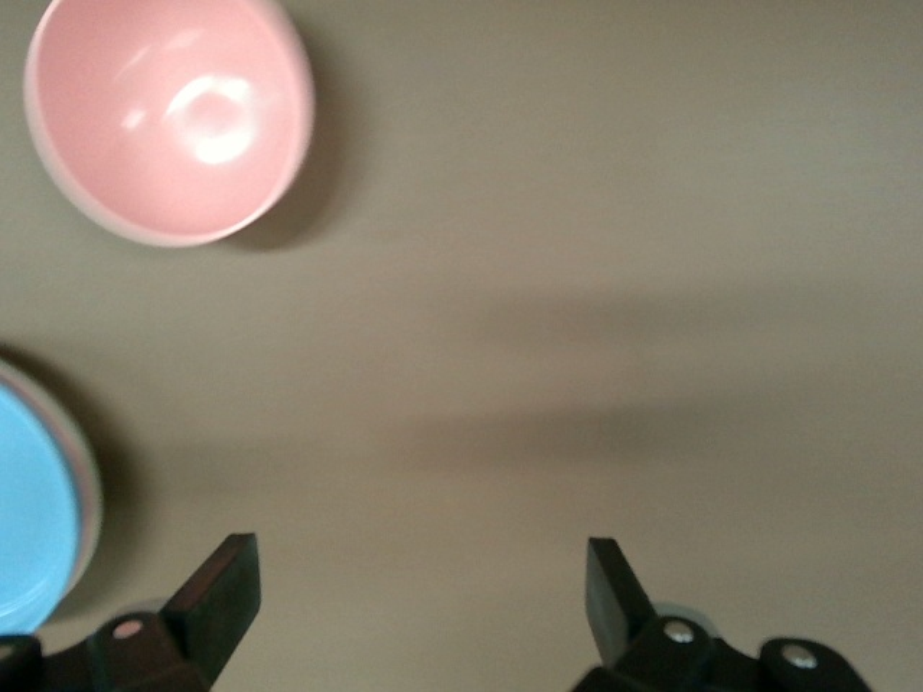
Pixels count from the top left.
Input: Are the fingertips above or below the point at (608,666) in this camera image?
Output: In the camera image, the fingertips are above the point at (608,666).
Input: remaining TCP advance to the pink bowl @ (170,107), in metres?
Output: For the fingertips to be even with the pink bowl @ (170,107), the arm must advance 0.183 metres.
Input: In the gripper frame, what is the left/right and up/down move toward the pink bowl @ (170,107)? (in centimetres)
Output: The alignment correction needed for the pink bowl @ (170,107) in the gripper frame is 15.9 centimetres to the left and 18.1 centimetres up.
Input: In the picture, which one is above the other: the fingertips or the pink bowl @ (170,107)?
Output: In the picture, the pink bowl @ (170,107) is above the fingertips.
